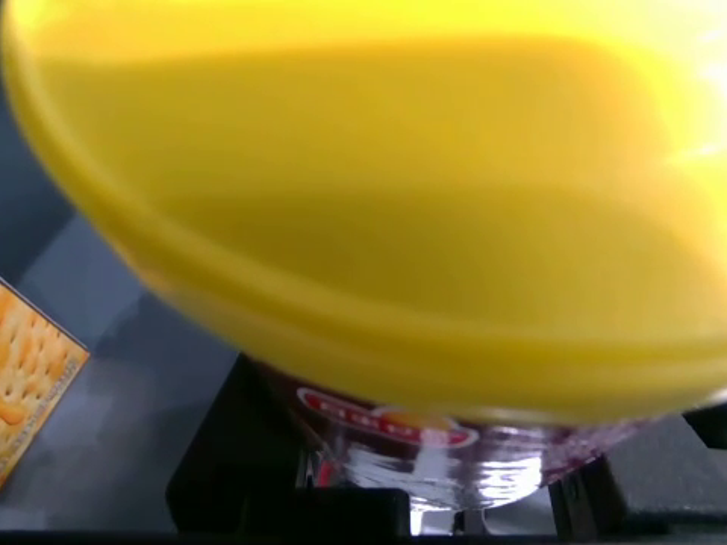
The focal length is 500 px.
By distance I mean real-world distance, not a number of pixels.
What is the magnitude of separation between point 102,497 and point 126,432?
0.081 feet

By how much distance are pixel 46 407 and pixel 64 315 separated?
42mm

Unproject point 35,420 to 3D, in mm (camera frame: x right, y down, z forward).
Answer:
(-127, 57, 194)

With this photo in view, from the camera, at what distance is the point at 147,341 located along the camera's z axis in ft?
0.724

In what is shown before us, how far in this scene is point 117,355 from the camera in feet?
0.712

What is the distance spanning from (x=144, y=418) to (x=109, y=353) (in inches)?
1.36

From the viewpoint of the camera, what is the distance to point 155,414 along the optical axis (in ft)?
0.674

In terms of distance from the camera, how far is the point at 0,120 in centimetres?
26.2

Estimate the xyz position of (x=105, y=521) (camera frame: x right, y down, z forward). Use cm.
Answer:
(-9.6, 9.3, 18.5)

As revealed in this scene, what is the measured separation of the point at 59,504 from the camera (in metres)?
0.186

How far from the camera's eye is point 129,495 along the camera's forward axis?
0.189 meters

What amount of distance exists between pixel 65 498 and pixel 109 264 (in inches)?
4.01

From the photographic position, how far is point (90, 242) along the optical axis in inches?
9.43

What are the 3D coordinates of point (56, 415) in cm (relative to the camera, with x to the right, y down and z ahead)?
(-12.4, 5.8, 20.3)

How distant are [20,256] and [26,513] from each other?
0.113 meters

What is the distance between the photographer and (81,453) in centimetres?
19.6

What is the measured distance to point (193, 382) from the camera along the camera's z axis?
21.1 centimetres

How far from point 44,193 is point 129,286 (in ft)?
0.225
